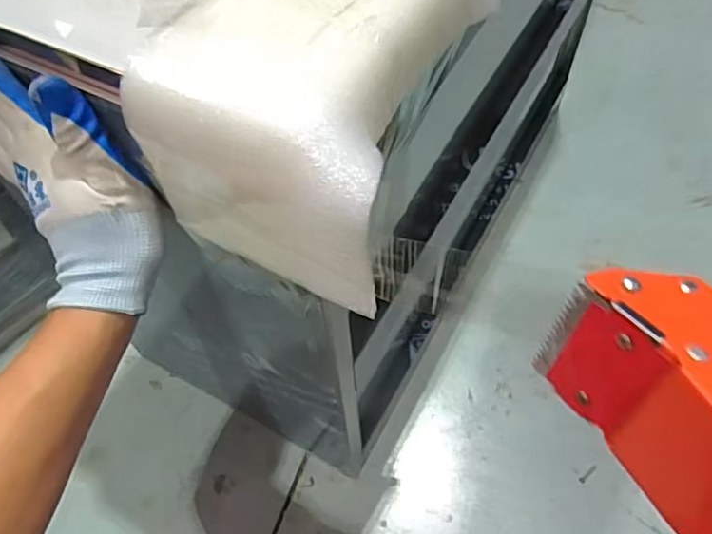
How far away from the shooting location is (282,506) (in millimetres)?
717

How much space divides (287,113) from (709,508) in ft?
0.71

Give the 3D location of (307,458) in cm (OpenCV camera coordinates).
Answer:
(-6.4, 24.3, 74.8)

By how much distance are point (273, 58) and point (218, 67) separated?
0.083 ft

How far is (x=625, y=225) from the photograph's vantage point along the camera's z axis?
911mm

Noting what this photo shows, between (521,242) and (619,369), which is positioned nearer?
(619,369)

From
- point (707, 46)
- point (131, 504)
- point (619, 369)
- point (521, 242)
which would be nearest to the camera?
point (619, 369)

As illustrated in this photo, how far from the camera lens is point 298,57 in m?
0.26

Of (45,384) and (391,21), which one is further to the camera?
(45,384)

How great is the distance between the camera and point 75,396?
12.88 inches

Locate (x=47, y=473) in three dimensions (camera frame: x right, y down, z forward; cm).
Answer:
(-17.2, 11.5, 31.9)

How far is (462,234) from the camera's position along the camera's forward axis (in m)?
0.83

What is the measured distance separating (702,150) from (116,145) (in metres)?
0.96

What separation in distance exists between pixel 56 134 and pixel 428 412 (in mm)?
593

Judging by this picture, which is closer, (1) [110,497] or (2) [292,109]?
(2) [292,109]

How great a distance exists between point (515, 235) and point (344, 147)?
0.70m

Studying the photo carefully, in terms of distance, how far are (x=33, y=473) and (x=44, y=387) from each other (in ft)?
0.15

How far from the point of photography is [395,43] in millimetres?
275

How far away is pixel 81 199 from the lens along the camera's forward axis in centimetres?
32.1

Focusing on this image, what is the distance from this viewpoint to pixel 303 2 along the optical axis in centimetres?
27.9

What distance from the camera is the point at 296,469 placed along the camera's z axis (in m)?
0.74

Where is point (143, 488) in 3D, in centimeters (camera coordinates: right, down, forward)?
(-26.9, 27.8, 72.8)

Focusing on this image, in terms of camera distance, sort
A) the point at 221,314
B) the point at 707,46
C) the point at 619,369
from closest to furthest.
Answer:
the point at 619,369 < the point at 221,314 < the point at 707,46
